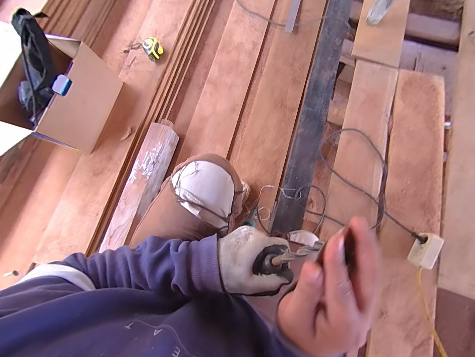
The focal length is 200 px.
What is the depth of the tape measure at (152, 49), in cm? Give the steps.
Edge pixels: (145, 39), (159, 59)
Physical size: about 10.3 cm
Size in pixels = sqrt((159 - 145)^2 + (59 - 39)^2) = 24 px
Distance = focal length * physical size / size in pixels = 200 * 10.3 / 24 = 85.8 cm
